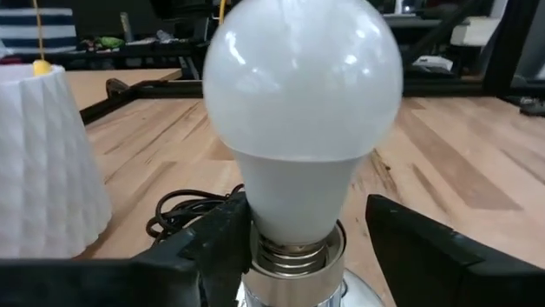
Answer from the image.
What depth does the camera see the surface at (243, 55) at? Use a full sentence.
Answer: From the viewpoint of this photo, the surface at (243, 55) is 6.4cm away.
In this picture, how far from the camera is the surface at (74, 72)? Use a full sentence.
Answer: The surface at (74, 72) is at a depth of 97.8cm.
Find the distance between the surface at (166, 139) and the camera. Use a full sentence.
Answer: Judging by eye, the surface at (166, 139) is 39.4cm from the camera.
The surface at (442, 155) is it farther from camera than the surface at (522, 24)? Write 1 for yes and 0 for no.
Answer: 0
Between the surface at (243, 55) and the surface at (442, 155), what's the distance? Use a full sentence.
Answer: The surface at (243, 55) and the surface at (442, 155) sit about 32.8cm from each other.
